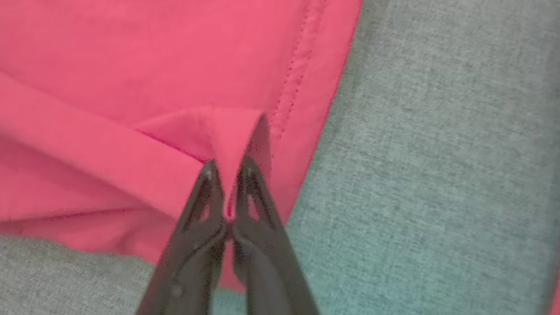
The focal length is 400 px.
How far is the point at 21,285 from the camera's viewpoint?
134 mm

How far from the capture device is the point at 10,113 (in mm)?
122

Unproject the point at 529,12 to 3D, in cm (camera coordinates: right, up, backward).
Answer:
(9.2, 5.4, -15.6)

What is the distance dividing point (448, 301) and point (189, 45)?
0.126 m

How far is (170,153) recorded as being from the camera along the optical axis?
0.394 feet

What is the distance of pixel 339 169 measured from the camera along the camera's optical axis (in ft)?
0.463

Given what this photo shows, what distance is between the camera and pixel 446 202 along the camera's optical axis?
0.462ft

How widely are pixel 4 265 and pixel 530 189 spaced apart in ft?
0.611

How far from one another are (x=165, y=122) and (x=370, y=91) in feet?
0.242

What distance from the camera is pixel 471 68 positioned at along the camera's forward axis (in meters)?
0.150

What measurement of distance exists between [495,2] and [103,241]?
16.7cm

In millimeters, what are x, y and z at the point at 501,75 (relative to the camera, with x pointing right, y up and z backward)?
(78, 29, -150)

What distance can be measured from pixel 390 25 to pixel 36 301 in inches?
6.50

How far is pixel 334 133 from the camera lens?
14.4 cm

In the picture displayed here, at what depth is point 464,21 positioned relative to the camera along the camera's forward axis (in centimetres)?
15.4

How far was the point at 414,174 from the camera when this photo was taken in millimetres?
142

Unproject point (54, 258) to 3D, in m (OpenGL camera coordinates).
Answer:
(-0.081, -0.037, -0.134)

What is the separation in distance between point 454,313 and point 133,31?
15.1 cm
